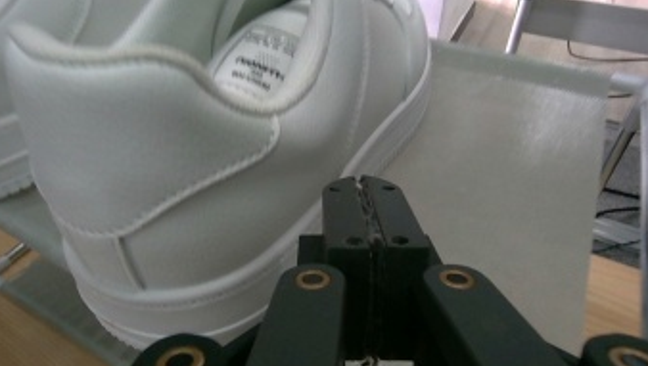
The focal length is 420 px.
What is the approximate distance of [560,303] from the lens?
16.0cm

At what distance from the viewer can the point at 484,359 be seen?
0.172 ft

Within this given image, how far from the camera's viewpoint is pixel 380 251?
7.9 centimetres

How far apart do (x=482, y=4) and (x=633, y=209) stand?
57.52 inches

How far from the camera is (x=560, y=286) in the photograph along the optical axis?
16.5cm

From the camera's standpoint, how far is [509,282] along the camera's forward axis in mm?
169

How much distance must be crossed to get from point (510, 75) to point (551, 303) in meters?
0.17

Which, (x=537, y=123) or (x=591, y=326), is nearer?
(x=537, y=123)

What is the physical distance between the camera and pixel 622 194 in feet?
4.25

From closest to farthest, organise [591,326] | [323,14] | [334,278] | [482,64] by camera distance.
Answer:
[334,278] → [323,14] → [482,64] → [591,326]

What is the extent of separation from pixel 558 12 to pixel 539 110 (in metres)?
1.52

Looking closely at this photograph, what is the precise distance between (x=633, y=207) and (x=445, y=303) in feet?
4.92

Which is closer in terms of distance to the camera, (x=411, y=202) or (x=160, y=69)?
(x=160, y=69)

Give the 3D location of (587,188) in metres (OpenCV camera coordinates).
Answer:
(0.128, 0.003, 0.202)

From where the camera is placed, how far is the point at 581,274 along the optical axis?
0.17m

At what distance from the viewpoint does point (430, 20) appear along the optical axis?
5.330 feet

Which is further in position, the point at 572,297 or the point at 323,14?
the point at 572,297

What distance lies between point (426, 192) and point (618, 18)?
1.61m

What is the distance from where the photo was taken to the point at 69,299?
0.38 meters

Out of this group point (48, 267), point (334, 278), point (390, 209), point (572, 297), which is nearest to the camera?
point (334, 278)

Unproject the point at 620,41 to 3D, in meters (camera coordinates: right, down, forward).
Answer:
(1.019, -0.488, 1.429)

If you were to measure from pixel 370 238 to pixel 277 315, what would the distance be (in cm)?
2.8

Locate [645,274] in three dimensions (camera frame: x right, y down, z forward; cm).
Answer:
(13.1, 3.8, 16.9)
